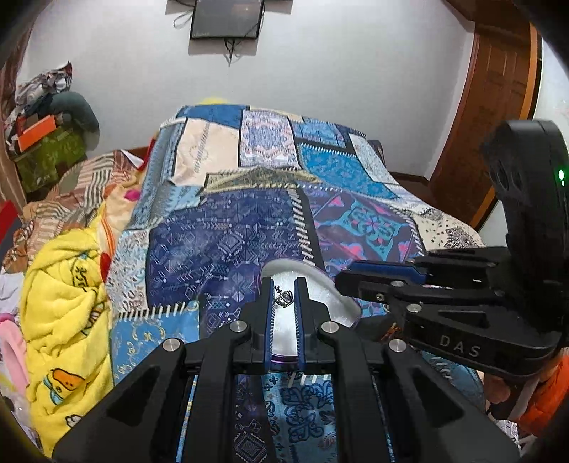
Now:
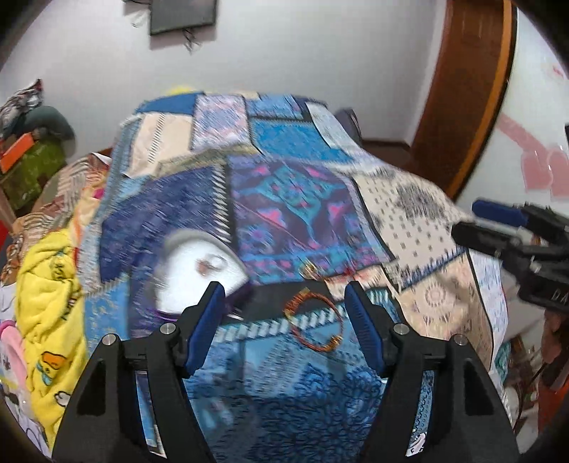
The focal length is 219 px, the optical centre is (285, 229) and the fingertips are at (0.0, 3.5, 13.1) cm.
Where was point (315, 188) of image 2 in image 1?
[385, 225]
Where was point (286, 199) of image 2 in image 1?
[365, 234]
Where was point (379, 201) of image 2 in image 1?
[434, 241]
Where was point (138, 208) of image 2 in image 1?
[202, 223]
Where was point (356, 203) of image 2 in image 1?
[417, 242]
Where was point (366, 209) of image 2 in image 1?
[424, 248]
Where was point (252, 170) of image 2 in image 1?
[328, 200]
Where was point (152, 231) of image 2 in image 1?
[227, 253]
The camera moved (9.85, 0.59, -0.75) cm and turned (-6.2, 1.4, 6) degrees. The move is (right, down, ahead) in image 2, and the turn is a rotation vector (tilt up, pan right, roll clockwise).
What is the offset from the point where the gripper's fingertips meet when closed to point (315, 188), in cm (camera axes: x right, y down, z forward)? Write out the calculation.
In image 1: (385, 225)
Lens distortion: too large to triangulate
Depth by eye: about 31.6 cm
Right of the camera = (x - centre x) * depth / focal length = (315 - 285) * 31.6 / 219 = 4.3 cm
Down from the camera = (y - centre y) * depth / focal length = (188 - 229) * 31.6 / 219 = -5.9 cm
From the fingertips = (right, down, depth) - fingertips = (4.3, -5.9, 31.6) - (0.0, 3.5, 13.1) = (4.3, -9.4, 18.5) cm
Is that point where the fingertips would close? no
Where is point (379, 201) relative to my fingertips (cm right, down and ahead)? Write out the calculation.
In image 1: (434, 241)
Lens distortion: too large to triangulate
Depth by eye: about 33.1 cm
Right of the camera: about 15.4 cm
Down from the camera: about -4.5 cm
From the fingertips = (right, down, depth) - fingertips = (15.4, -4.5, 33.1) - (0.0, 3.5, 13.1) = (15.4, -8.0, 20.0) cm
Is that point where the fingertips would close? no
